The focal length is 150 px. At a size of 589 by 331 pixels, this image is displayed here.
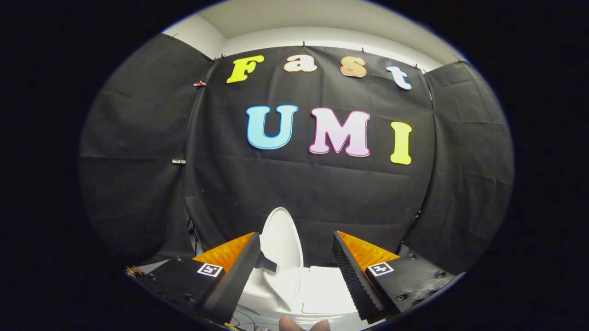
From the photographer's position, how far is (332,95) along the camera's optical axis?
840 mm

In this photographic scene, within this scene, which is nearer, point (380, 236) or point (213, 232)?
point (380, 236)

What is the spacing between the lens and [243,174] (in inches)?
37.51

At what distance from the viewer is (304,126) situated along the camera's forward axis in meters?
0.879

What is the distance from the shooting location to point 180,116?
2.463 feet

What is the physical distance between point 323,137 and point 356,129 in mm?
219

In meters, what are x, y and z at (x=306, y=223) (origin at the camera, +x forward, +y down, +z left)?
(0.924, 0.429, -0.053)

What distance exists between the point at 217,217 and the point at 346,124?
1.245 meters

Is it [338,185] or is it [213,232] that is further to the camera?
[213,232]

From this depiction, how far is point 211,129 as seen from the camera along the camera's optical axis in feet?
3.071

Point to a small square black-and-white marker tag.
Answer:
[210, 270]

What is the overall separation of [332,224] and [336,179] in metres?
0.351

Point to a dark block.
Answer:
(410,277)

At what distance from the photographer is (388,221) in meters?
0.836

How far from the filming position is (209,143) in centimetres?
96.3

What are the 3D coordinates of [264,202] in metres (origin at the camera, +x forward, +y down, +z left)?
(0.954, 0.273, 0.228)

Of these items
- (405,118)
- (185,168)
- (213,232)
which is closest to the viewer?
(405,118)

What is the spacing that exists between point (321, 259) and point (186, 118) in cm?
164.3

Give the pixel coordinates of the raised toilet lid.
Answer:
(281,239)

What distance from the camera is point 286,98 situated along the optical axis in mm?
879
